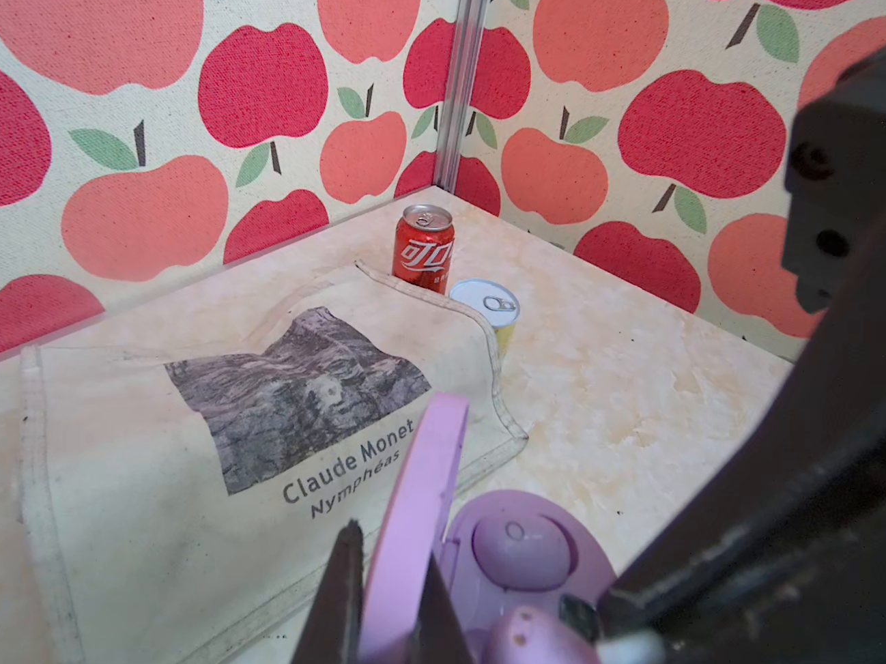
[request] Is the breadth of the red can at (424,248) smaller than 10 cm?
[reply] Yes
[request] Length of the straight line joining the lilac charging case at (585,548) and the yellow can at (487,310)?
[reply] 37.0 cm
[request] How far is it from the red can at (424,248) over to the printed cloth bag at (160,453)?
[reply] 30.4 cm
